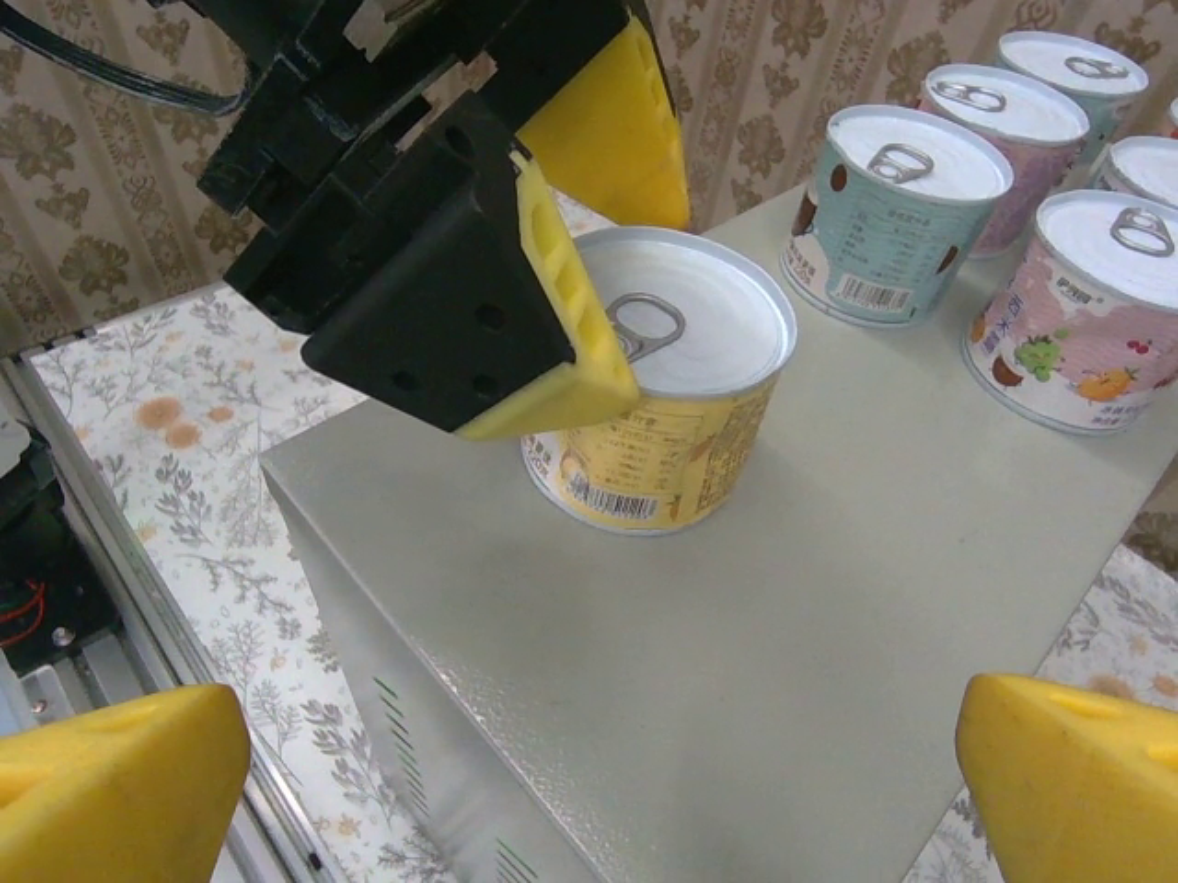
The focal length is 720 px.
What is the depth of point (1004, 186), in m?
0.276
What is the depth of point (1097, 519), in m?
0.250
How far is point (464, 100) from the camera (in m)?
0.128
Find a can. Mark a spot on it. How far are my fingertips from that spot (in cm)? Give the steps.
Where the fingertips would meet: pixel (603, 714), depth ≈ 9.3 cm
Can: pixel (672, 412), depth ≈ 18.5 cm
Forward = object depth − fingertip depth = 18.5 − 9.3 = 9.2 cm
Right of the fingertips ≈ 1.9 cm
Down from the fingertips ≈ -4.3 cm
Total distance = √(forward² + right² + down²) = √(9.2² + 1.9² + (-4.3)²) = 10.3 cm
